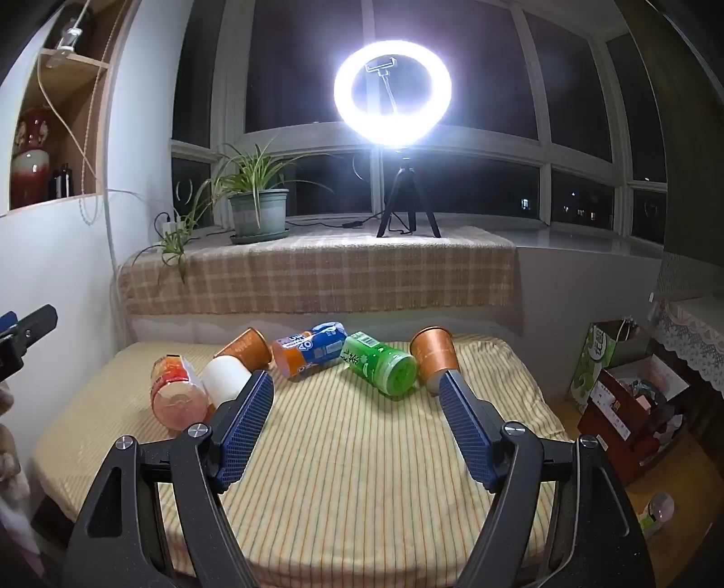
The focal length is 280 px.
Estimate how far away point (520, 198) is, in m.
1.182
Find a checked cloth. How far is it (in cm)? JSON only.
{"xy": [317, 276], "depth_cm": 51.3}
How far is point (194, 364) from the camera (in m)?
0.467
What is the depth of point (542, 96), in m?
0.921
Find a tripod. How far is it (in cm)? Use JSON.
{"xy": [408, 181], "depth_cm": 53.6}
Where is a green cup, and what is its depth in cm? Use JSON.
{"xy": [380, 369], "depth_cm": 36.9}
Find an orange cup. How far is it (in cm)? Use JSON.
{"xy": [435, 355], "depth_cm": 37.1}
